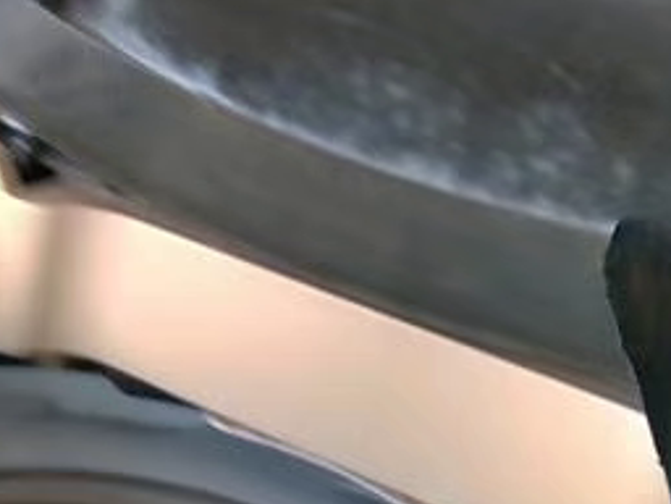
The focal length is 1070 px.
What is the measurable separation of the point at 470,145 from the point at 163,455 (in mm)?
177

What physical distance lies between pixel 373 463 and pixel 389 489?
1.2 cm

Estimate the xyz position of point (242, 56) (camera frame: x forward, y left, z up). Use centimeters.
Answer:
(40.6, 3.6, 7.6)

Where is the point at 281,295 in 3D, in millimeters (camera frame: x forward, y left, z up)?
(411, 21, -16)

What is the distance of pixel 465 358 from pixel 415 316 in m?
0.023

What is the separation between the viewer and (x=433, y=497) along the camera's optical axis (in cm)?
41.9

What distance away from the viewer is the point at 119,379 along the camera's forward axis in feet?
1.442

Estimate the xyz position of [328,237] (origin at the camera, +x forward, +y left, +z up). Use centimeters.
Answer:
(39.6, 0.3, 0.6)

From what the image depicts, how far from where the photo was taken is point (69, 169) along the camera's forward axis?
16.73 inches

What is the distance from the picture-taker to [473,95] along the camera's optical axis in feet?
1.280

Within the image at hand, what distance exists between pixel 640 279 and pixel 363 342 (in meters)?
0.308

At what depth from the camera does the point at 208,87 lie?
40.9 cm

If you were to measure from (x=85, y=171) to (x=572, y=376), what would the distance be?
199 millimetres

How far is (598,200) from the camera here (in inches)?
15.06

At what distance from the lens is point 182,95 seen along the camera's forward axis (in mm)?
405

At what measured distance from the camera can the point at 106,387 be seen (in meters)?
0.441

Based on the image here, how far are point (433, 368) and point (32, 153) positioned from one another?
18.2 centimetres

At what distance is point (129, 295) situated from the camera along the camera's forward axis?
1.402 feet
